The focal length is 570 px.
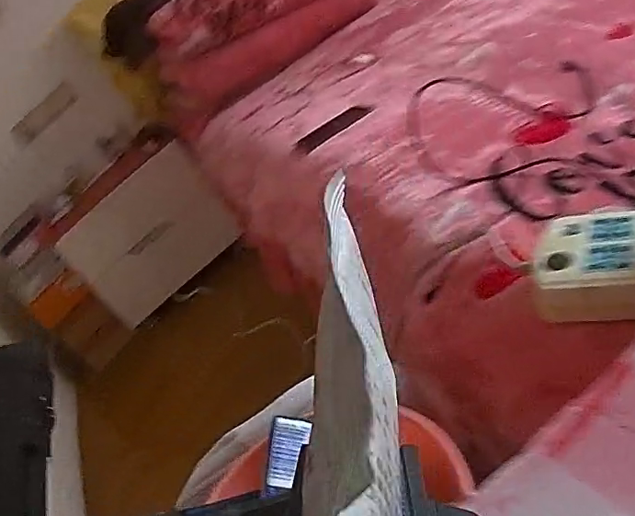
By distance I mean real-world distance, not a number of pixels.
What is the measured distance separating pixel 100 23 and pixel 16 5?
0.37 meters

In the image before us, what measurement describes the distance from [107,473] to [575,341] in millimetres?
1356

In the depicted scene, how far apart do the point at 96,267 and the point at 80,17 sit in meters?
0.87

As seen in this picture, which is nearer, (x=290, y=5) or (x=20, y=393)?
(x=20, y=393)

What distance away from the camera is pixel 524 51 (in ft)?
2.60

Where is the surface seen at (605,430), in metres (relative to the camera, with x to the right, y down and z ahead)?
(0.116, 0.068, 0.201)

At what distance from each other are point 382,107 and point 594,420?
30.38 inches

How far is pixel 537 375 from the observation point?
37.6 centimetres

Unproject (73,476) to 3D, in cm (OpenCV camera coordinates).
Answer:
(-69.2, 58.6, 139.0)

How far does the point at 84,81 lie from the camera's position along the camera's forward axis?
6.106 ft

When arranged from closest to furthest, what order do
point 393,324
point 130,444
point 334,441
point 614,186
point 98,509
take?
point 334,441 → point 614,186 → point 393,324 → point 98,509 → point 130,444

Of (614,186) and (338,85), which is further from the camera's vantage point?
(338,85)

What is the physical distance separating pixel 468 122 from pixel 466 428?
401mm

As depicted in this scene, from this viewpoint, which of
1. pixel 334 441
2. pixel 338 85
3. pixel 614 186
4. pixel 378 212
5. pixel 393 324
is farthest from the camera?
pixel 338 85

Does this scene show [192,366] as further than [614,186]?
Yes

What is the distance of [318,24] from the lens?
1.51 metres

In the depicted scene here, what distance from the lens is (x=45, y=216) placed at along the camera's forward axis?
1848 millimetres

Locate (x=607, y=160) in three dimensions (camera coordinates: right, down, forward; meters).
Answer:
(0.275, -0.100, 0.489)

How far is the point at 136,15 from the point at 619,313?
151.3cm

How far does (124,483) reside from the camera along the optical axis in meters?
1.30

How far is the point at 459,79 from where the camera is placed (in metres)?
0.84

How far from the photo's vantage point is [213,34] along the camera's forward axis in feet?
4.63

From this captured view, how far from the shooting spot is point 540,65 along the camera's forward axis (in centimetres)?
72.8
